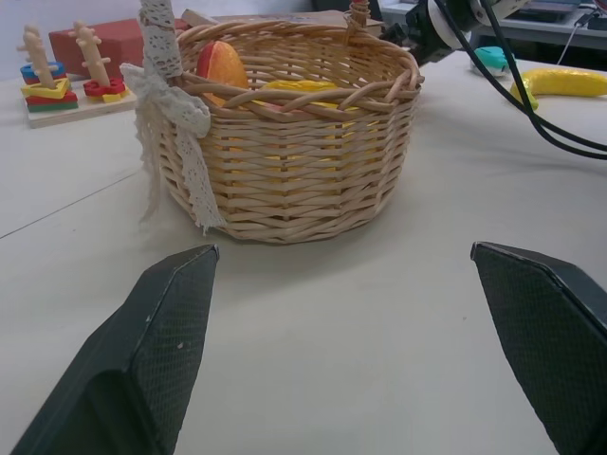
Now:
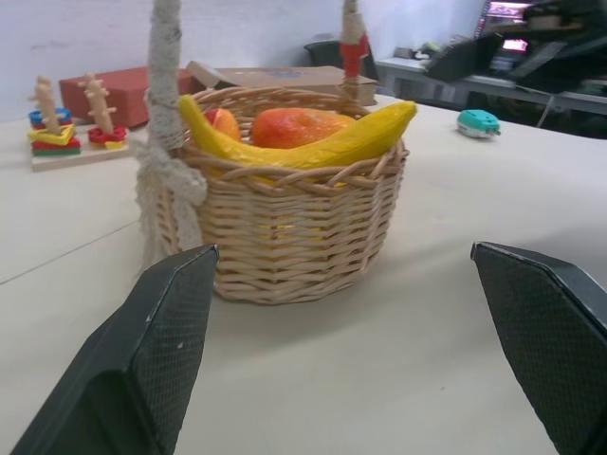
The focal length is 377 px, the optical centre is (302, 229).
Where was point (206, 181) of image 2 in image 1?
[209, 109]
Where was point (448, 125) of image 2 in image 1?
[462, 66]
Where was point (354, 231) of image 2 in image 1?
[368, 162]
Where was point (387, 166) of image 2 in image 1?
[402, 90]
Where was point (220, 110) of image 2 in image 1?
[218, 42]
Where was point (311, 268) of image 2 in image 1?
[324, 203]
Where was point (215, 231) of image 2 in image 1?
[222, 166]
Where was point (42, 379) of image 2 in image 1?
[56, 322]
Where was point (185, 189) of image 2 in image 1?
[187, 118]
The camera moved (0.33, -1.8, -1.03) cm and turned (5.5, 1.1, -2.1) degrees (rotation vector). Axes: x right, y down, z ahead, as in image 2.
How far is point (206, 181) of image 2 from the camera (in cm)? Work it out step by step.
Same point in image 1: (209, 109)
Lens distortion: small
With the camera's turn undone = (209, 109) rotated by (-5.5, -1.1, 2.1) degrees = (208, 144)
Shift in y = 144 - 181 = -37 px
Pixels from centre = 144 - 229 = -85 px
Depth = (focal length * move down - pixels from centre * move ahead) / shift = (377 * (-1.8) - (-85) * (-1.03)) / (-37) = (-678.6 - 87.55) / (-37) = -766.15 / (-37) = 20.7 cm
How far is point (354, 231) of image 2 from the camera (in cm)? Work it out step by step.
Same point in image 1: (368, 162)
Lens distortion: small
With the camera's turn undone = (368, 162) rotated by (-5.5, -1.1, 2.1) degrees = (362, 201)
Shift in y = 201 - 231 = -30 px
Pixels from centre = 201 - 229 = -28 px
Depth = (focal length * move down - pixels from centre * move ahead) / shift = (377 * (-1.8) - (-28) * (-1.03)) / (-30) = (-678.6 - 28.84) / (-30) = -707.44 / (-30) = 23.6 cm
